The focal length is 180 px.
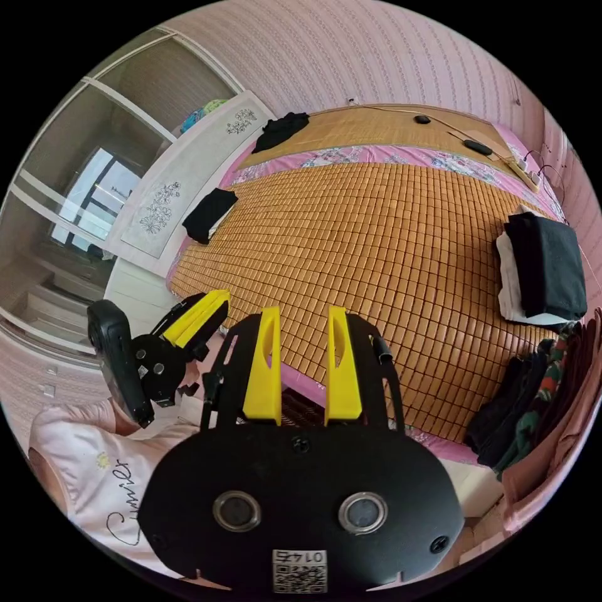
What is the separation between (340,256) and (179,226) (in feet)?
4.20

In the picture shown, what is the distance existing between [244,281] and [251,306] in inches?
4.52

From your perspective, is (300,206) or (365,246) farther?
(300,206)

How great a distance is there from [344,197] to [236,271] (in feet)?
1.70

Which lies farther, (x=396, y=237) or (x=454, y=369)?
(x=396, y=237)

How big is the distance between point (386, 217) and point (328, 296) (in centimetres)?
31.9

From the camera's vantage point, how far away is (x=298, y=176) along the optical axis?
731 mm

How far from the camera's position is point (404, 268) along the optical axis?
1.350ft

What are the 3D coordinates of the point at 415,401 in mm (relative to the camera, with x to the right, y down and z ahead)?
(256, 212, 316)

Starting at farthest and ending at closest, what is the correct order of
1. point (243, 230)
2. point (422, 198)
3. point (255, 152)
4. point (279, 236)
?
1. point (255, 152)
2. point (243, 230)
3. point (279, 236)
4. point (422, 198)

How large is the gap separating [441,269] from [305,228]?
1.515 ft

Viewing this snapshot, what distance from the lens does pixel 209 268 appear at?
31.75 inches

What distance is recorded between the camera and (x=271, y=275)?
0.60m

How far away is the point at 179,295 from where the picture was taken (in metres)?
0.90

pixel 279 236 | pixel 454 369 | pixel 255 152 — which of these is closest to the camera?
pixel 454 369

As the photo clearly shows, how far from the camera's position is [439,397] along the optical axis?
0.29 metres

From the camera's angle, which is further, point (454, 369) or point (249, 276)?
point (249, 276)

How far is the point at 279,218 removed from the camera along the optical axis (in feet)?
2.23

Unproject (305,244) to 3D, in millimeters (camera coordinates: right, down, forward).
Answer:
(12, -216, 580)

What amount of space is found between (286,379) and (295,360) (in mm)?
63

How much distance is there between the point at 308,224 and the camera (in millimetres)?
602

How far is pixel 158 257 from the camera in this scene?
3.370ft

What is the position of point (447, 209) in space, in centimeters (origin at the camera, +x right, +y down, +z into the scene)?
(45.6, -31.0, 38.6)
